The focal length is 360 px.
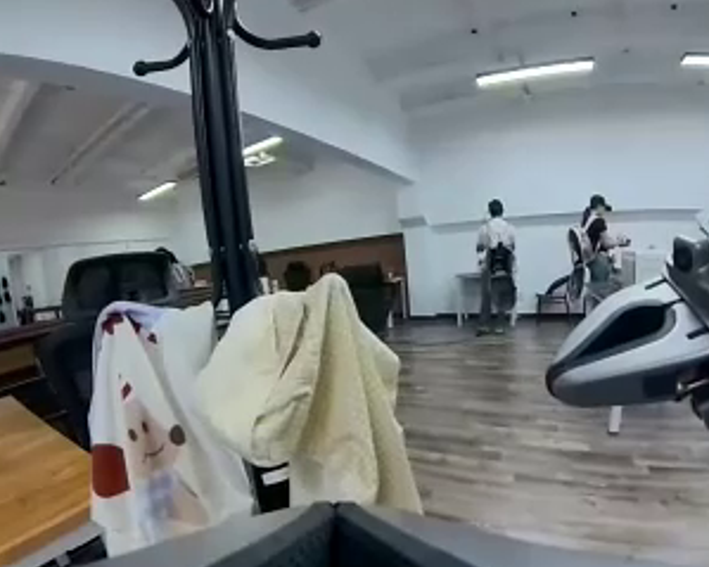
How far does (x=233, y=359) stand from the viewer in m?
0.268

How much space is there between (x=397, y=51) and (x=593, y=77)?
241.4 cm

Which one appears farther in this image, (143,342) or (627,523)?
(627,523)

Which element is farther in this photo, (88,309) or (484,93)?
(484,93)

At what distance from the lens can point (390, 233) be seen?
5.552 m

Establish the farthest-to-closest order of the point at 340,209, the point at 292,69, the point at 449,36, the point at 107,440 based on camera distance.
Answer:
the point at 340,209
the point at 449,36
the point at 292,69
the point at 107,440

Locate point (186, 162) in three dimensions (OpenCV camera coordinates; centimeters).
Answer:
(-267.0, -202.6, 536.7)

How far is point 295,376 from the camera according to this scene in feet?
0.837

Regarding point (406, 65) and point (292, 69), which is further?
point (406, 65)

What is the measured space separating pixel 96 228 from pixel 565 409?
7.124m

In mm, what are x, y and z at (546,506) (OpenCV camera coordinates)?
(830, 903, 1233)

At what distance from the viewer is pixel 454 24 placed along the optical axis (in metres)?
3.301

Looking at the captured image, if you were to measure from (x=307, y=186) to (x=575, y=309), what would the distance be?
4.501 meters

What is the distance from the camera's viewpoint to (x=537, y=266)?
15.218ft

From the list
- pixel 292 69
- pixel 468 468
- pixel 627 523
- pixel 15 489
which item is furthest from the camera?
pixel 292 69

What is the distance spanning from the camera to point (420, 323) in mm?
5302

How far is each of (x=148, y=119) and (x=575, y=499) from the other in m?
5.720

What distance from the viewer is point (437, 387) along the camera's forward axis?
8.885 feet

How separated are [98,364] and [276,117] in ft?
8.481

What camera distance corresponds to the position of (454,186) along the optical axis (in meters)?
4.964

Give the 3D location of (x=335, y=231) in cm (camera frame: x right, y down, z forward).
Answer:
(-30.7, -86.7, 590.6)

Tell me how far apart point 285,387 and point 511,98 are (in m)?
5.376

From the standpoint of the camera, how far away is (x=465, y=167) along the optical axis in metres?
4.857
